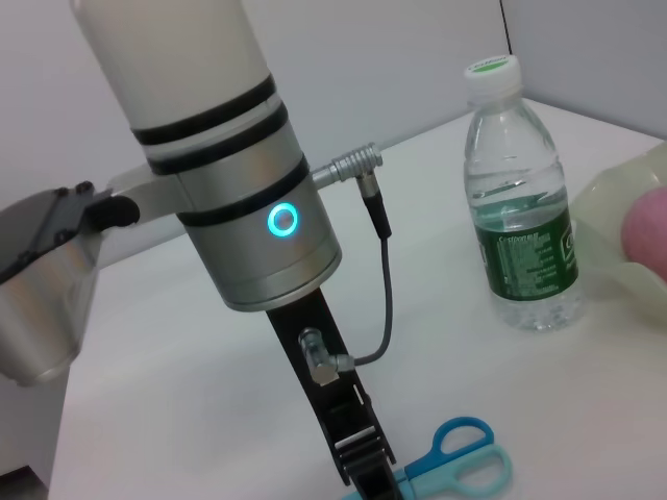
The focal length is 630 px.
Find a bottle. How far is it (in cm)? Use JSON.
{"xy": [515, 177], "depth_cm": 37.9}
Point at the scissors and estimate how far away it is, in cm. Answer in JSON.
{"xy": [434, 474], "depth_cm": 34.7}
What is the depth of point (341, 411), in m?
0.29
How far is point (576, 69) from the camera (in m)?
0.70
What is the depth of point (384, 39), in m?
0.77
